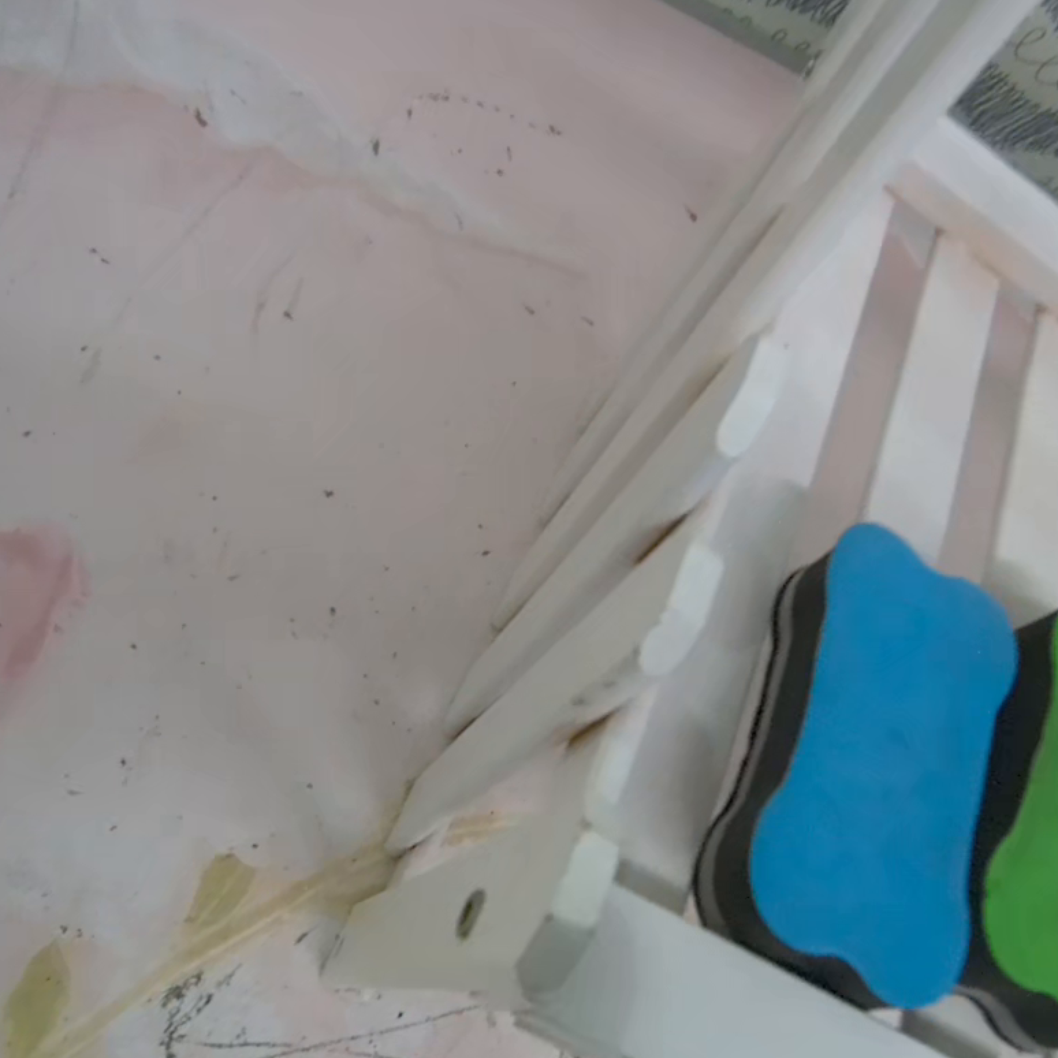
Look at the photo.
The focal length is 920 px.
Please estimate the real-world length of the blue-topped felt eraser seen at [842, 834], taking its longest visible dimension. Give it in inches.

2.7 inches

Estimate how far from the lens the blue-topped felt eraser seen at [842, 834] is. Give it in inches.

5.4 inches

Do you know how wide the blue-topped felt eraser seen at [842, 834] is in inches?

1.6 inches

